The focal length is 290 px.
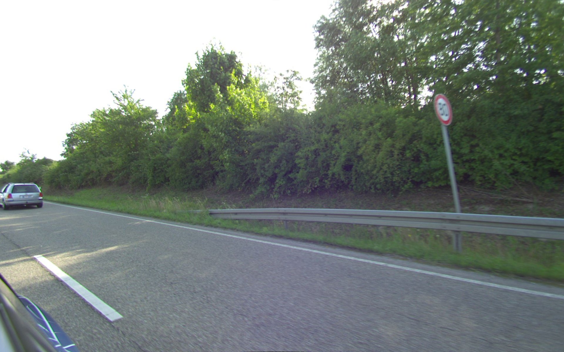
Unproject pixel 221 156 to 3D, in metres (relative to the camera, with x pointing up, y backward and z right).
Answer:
(0.98, -15.96, -3.09)

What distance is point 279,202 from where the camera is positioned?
11941mm

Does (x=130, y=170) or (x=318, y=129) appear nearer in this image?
(x=318, y=129)

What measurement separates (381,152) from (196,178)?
12068 mm

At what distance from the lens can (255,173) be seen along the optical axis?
13.6 metres

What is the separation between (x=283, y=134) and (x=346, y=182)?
3.41 meters

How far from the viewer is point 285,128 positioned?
12.7 metres

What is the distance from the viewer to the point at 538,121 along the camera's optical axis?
792 cm

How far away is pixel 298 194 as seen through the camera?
12383mm

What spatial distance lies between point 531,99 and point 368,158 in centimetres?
486

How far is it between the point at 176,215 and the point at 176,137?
1278 cm

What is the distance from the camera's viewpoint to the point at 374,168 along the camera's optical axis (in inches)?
385

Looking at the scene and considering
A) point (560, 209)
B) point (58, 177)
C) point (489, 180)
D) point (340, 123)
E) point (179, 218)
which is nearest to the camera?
point (560, 209)

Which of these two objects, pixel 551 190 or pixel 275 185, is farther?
pixel 275 185

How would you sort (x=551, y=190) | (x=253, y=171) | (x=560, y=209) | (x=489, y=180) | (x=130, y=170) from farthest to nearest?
(x=130, y=170), (x=253, y=171), (x=489, y=180), (x=551, y=190), (x=560, y=209)

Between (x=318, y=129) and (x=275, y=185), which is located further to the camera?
(x=275, y=185)

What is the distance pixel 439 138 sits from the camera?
349 inches

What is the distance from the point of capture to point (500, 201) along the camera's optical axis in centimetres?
780

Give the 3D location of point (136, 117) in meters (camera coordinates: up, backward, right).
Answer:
(4.61, -24.24, -11.68)

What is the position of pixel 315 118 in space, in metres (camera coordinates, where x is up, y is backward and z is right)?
(2.55, -13.53, 1.73)

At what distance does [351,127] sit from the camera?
10890 mm

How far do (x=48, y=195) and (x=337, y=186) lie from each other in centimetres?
1492

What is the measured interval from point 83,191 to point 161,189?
1353cm
